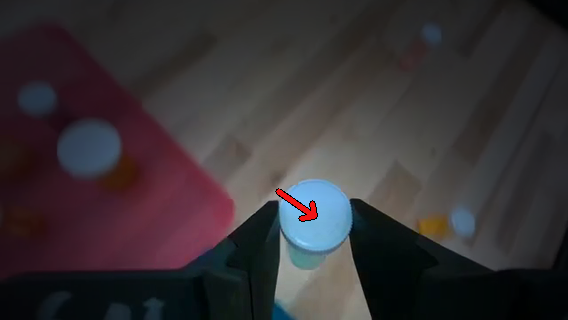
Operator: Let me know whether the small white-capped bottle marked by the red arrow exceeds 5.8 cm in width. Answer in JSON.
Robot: {"result": false}
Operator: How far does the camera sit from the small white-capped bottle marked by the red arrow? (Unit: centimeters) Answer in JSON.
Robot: {"result_cm": 9.1}
